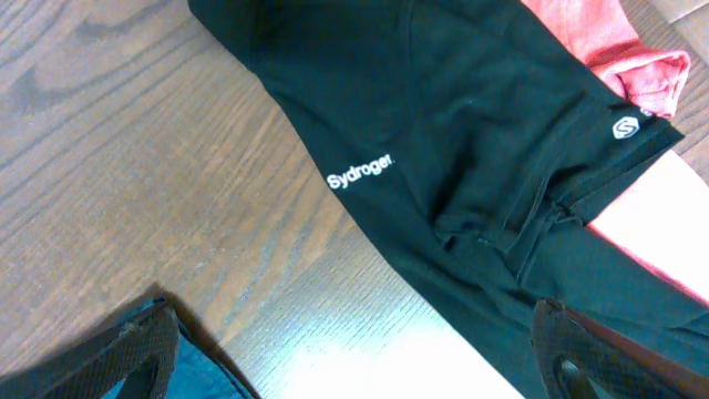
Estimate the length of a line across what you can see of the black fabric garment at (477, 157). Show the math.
Real size ≈ 22.2 cm
Edge pixels: (383, 254), (575, 59)
Size in the image = √((575 − 383)² + (254 − 59)²) = 274 px
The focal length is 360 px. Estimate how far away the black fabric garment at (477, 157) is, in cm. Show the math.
Depth = focal length × real size / size in the image = 360 × 22.2 / 274 = 29.2 cm
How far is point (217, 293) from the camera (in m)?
0.308
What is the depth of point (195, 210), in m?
0.308
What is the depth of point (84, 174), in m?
0.306
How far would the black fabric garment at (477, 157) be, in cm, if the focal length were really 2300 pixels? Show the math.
Depth = focal length × real size / size in the image = 2300 × 22.2 / 274 = 186.4 cm
